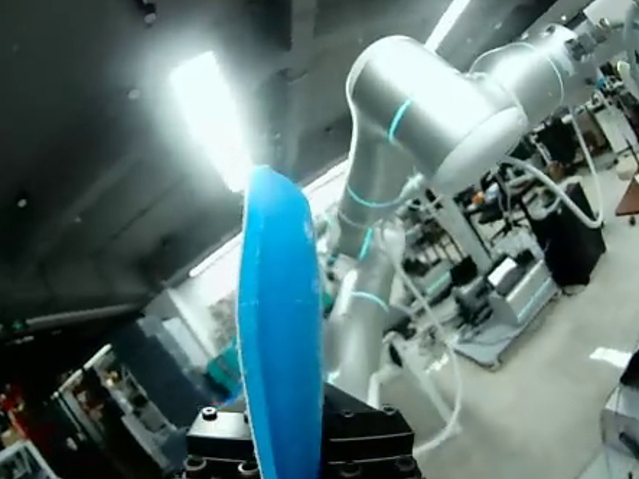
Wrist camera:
Q1. Which is farther away in this picture, the surface at (206, 253) or the surface at (192, 48)?
A) the surface at (192, 48) B) the surface at (206, 253)
A1. B) the surface at (206, 253)

Q2. Would you say the surface at (84, 221) or the surface at (411, 391) is farther from the camera?
A) the surface at (411, 391) B) the surface at (84, 221)
A2. B) the surface at (84, 221)

Q3. The surface at (336, 159) — depth?
A) 503 cm B) 1072 cm C) 236 cm D) 110 cm
A3. A) 503 cm

Q4. What's the spatial distance between the surface at (42, 296) and the surface at (192, 48)?
A) 527 cm B) 348 cm
A4. B) 348 cm

Q5. which one is more distant the surface at (42, 296) or the surface at (470, 319)
A) the surface at (470, 319) B) the surface at (42, 296)
A5. B) the surface at (42, 296)

Q6. Estimate, in the real 3D scene, the distance from the surface at (336, 159) to the surface at (411, 391).
A) 140 cm B) 236 cm C) 669 cm D) 397 cm
A6. D) 397 cm

